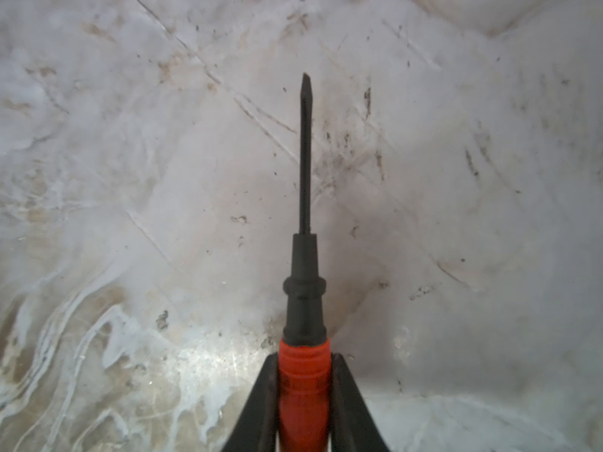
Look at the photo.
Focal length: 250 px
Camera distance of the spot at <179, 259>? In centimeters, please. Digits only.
11.8
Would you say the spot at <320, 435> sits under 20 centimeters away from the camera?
yes
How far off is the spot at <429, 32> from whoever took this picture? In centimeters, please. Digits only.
10.0
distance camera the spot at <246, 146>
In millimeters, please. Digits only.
111
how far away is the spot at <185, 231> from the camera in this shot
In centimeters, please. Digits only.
11.7
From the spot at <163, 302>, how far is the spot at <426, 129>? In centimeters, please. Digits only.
13.6
